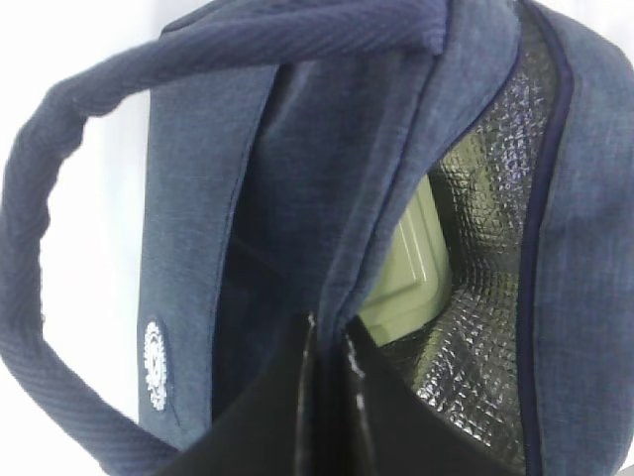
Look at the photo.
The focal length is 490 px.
Distance of the spot at pixel (x=9, y=75) from the lens?
The spot at pixel (x=9, y=75) sits about 259 mm away.
Which is nearer to us in this shot, the spot at pixel (x=291, y=448) or the spot at pixel (x=82, y=265)?
The spot at pixel (x=291, y=448) is in front.
Quick one: depth of the spot at pixel (x=83, y=233)?
I'd estimate 274 mm.
Report the depth value at the spot at pixel (x=97, y=214).
It's roughly 278 mm from the lens.
Can you tell how far the spot at pixel (x=103, y=36) is from the camera?
I'd say 282 mm.
What distance is the spot at pixel (x=352, y=398) from the camera at?
Looks like 88 mm.
